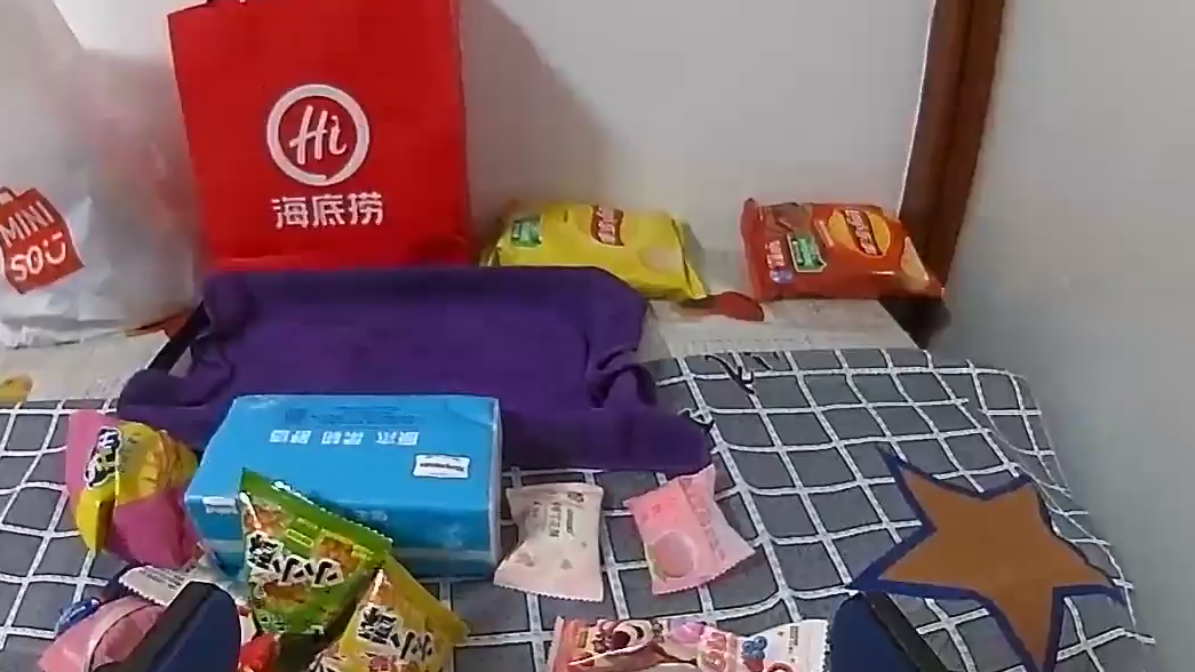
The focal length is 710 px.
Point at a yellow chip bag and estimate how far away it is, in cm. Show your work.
Pixel: (631, 244)
Endpoints: (503, 224), (688, 261)
Size in pixels = √((688 − 503)² + (261 − 224)²) = 189 px
Real size ≈ 16.3 cm
Depth = focal length × real size / size in pixels = 710 × 16.3 / 189 = 61.2 cm
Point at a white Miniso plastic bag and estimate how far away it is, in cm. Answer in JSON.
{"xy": [60, 218], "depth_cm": 47.9}
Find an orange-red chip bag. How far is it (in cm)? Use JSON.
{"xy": [803, 249], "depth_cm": 60.2}
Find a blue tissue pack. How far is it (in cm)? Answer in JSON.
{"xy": [408, 466], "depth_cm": 33.1}
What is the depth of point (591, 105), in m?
0.603
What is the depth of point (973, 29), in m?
0.506
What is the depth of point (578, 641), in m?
0.304
